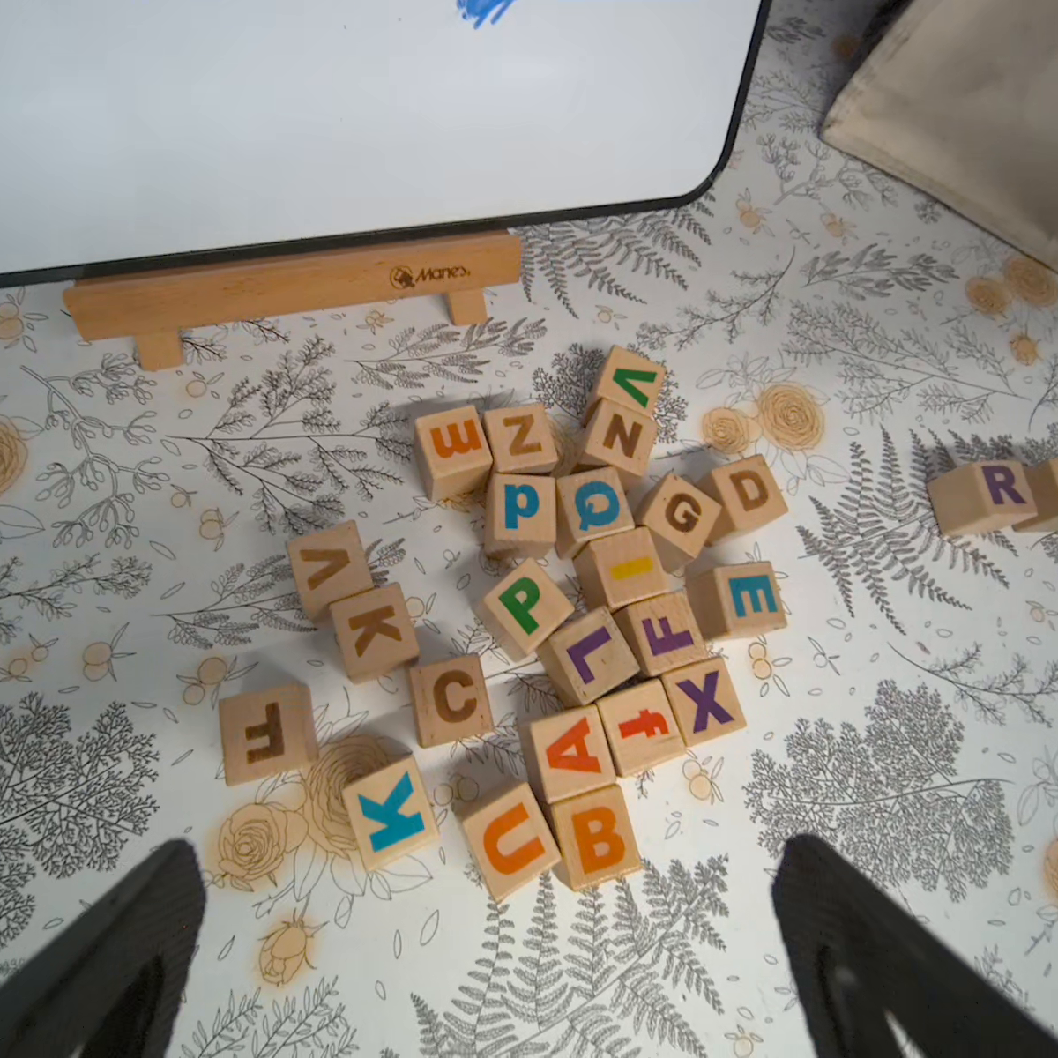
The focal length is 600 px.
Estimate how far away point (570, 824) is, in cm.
23.0
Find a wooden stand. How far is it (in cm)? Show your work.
Location: (147, 306)
Edges: (78, 330), (519, 275)
Size in pixels = √((519 - 78)² + (330 - 275)²) = 444 px
Real size ≈ 19.2 cm
Depth = focal length × real size / size in pixels = 600 × 19.2 / 444 = 25.9 cm
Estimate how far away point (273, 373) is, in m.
0.305
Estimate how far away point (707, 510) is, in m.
0.279
